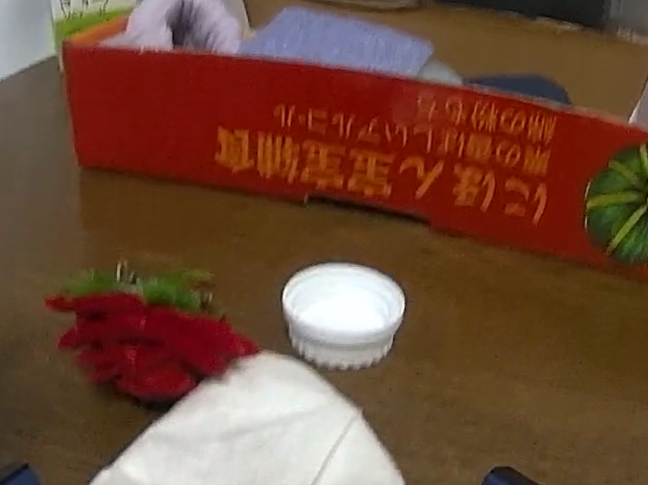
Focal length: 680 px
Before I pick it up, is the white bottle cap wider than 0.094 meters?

No.

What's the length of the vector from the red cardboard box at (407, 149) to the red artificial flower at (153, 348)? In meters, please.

Around 0.154 meters.

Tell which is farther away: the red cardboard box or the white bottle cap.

The red cardboard box.

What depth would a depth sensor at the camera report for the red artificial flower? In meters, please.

Around 0.184 meters.

